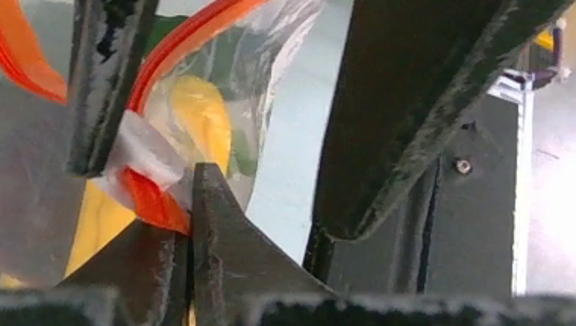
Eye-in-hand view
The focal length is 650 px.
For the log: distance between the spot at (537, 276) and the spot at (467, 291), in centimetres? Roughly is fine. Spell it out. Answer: six centimetres
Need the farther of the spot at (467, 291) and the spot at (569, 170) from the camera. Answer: the spot at (569, 170)
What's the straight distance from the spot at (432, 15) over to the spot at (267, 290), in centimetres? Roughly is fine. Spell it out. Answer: four centimetres
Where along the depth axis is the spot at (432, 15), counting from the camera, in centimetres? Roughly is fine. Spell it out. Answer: nine centimetres
